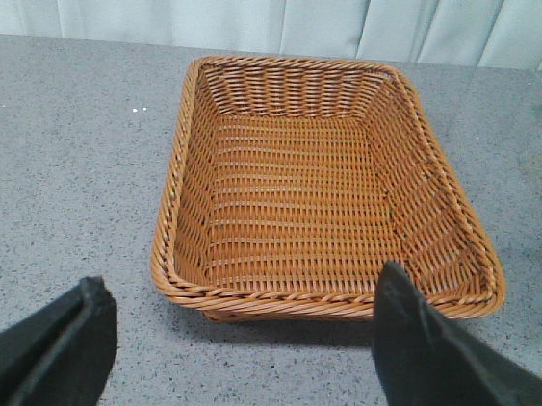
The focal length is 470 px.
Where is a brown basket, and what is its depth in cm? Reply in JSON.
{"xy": [310, 173], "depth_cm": 47.6}
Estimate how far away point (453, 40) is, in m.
0.697
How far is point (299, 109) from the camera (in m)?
0.553
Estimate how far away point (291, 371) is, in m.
0.331
